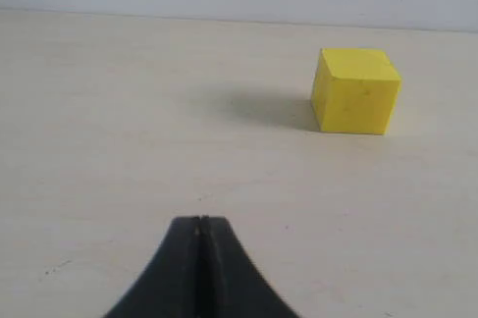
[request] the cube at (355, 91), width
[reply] 3.2 inches.
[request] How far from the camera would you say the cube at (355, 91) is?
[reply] 16.8 inches.
